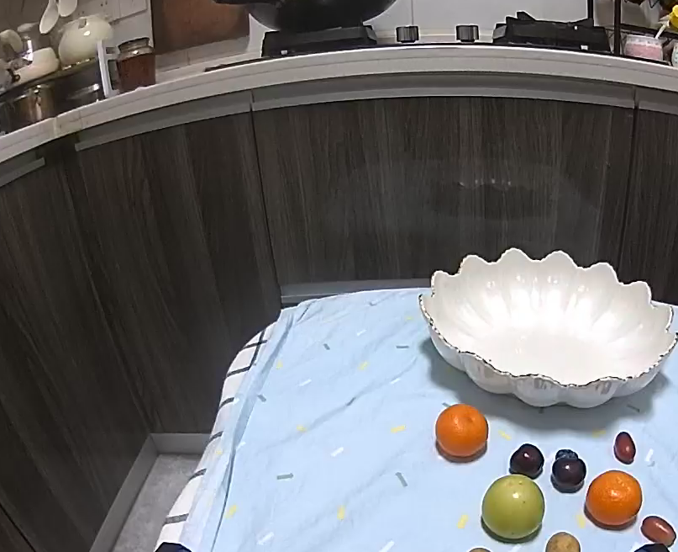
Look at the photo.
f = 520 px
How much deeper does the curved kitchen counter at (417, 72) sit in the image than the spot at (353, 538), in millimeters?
367
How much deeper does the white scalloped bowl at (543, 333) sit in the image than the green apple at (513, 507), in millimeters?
262
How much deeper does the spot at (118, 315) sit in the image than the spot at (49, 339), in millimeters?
176
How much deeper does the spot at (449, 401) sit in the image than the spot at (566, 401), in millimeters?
65
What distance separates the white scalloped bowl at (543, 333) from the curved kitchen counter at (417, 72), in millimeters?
417
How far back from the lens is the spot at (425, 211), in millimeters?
812
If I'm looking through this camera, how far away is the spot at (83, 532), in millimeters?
803
